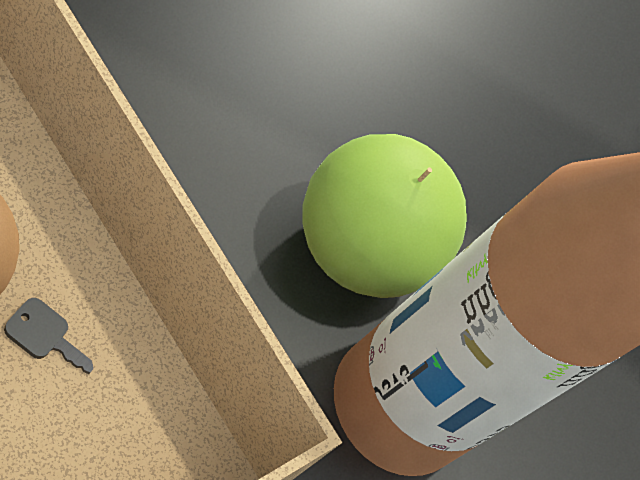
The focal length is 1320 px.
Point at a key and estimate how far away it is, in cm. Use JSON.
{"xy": [44, 334], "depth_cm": 60.2}
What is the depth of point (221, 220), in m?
0.678
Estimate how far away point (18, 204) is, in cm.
63.0
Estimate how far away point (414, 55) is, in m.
0.788
